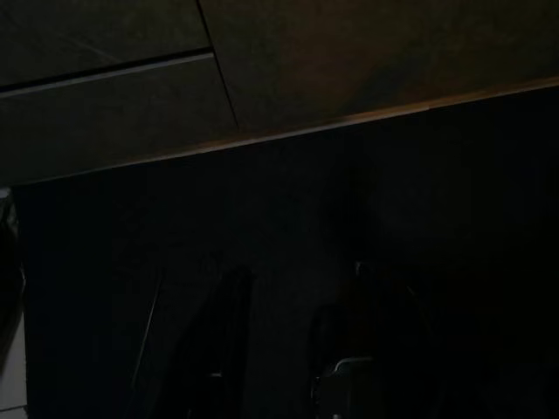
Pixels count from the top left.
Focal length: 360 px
Compute the depth of the spot at (4, 62) in camera coordinates. Tell me briefly.

Looks like 32.4 cm.

What's the range from the camera to the spot at (113, 311)? Tell me briefly.

I'd say 70.1 cm.

Depth-wise, how much farther is the spot at (327, 182) than the spot at (286, 92)? Tell me briefly.

By about 23.9 cm.

Next, the distance between the spot at (327, 182) and the spot at (374, 209). Tell me briefly.

Just about 10.9 cm.

